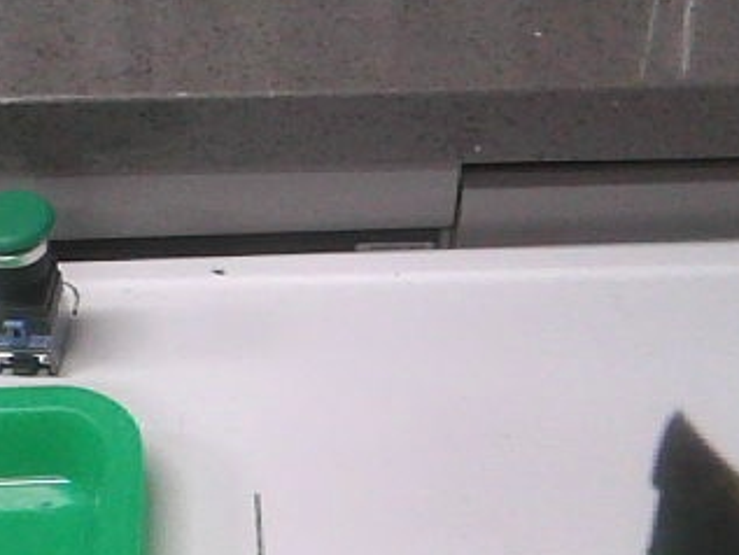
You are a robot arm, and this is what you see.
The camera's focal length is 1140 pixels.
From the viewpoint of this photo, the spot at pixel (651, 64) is 53 cm away.
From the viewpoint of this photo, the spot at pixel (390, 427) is 48 cm away.
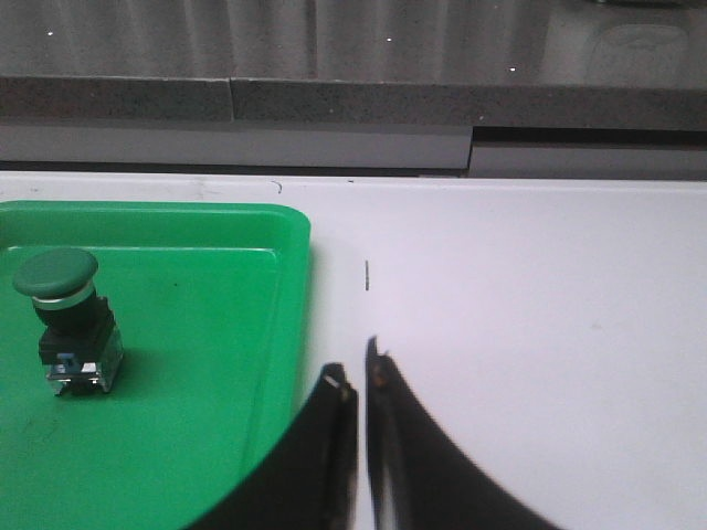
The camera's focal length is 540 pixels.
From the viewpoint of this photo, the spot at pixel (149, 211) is 41 cm away.
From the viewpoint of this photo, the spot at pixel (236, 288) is 38 cm away.
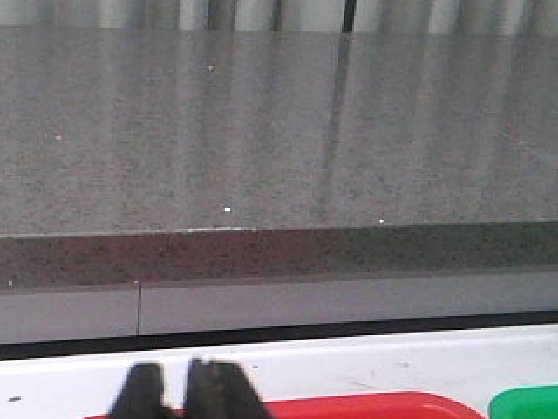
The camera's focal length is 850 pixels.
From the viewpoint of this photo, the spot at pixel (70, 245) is 56 cm away.
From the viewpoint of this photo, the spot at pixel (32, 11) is 115 cm away.
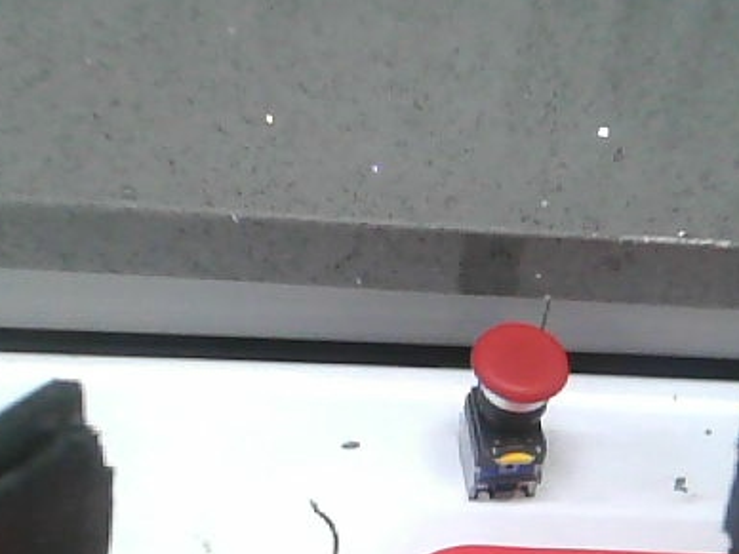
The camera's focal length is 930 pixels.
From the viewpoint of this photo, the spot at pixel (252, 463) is 42 cm away.
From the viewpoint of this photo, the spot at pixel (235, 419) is 43 cm away.
